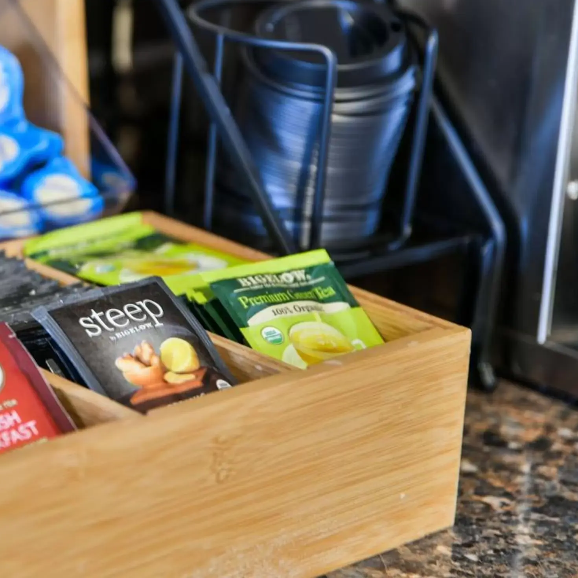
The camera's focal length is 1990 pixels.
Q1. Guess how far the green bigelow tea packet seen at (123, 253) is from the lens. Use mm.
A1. I'd say 829 millimetres.

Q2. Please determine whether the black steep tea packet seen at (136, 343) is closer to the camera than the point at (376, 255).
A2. yes

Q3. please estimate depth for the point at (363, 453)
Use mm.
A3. Around 699 millimetres.

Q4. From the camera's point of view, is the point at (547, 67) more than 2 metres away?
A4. no

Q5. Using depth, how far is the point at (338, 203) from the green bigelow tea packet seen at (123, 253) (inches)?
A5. I'd say 4.2 inches.

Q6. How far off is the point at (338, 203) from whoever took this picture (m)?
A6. Around 0.869 metres.

